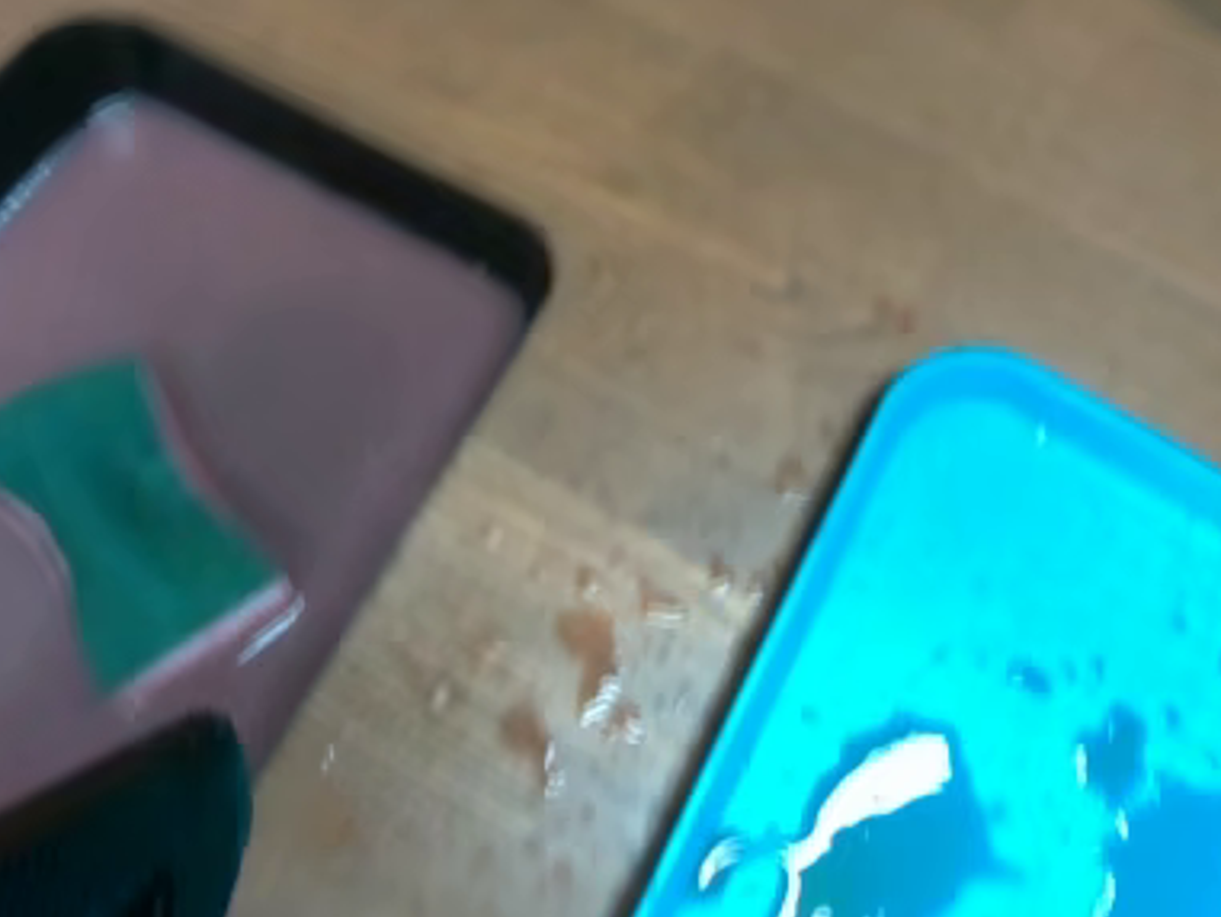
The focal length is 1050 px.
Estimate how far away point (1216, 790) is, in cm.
36.5
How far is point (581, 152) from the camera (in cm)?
40.6
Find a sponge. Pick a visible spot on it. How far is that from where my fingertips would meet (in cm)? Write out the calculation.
Where the fingertips would meet: at (745, 770), depth ~ 9.5 cm
Sponge: at (177, 585), depth ~ 28.8 cm
Forward = object depth - fingertip depth = 28.8 - 9.5 = 19.3 cm
Right of the fingertips ~ -16.0 cm
Down from the fingertips ~ 1.7 cm
Distance = sqrt(forward**2 + right**2 + down**2) = sqrt(19.3**2 + (-16.0)**2 + 1.7**2) = 25.1 cm
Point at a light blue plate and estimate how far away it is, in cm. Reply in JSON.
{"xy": [1065, 623], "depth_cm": 37.5}
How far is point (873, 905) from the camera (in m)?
0.33
